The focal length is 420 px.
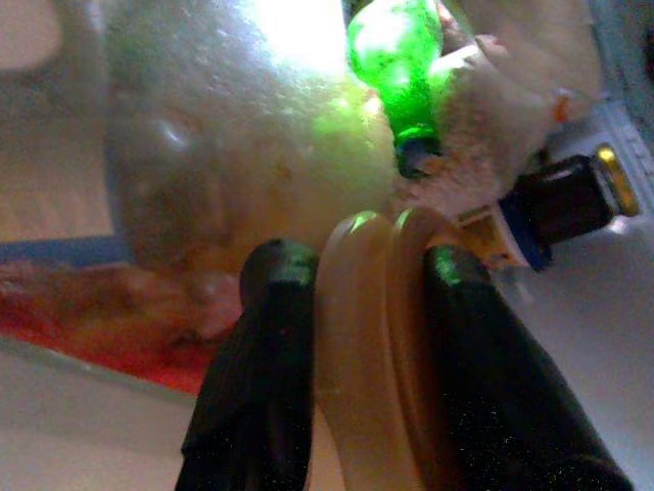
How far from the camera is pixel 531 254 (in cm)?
32.7

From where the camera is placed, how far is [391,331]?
0.073 meters

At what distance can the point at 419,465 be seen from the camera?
0.209 feet

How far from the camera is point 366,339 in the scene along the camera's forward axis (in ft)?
0.240

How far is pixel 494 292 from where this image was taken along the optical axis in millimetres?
74

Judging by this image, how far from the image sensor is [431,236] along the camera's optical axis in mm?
95

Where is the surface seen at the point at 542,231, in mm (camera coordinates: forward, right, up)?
(335, 170, 10)

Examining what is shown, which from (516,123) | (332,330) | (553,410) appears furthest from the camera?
(516,123)

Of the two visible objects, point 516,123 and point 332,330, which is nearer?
point 332,330

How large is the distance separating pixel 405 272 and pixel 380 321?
0.013 meters

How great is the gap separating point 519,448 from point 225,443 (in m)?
0.039

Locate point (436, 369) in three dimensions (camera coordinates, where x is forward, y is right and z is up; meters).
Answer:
(0.072, 0.018, -0.022)

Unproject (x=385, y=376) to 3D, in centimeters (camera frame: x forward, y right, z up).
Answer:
(6.9, 0.9, -2.2)

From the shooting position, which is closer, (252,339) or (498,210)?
(252,339)

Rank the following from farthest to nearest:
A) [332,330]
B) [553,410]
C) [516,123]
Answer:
[516,123]
[332,330]
[553,410]

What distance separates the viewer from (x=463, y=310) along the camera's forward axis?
0.068 meters

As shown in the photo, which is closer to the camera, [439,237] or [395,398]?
[395,398]

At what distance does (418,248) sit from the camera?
8.9 cm

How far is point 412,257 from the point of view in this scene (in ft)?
0.283

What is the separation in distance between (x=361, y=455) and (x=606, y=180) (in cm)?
32.8

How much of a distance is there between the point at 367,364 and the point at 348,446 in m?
0.014
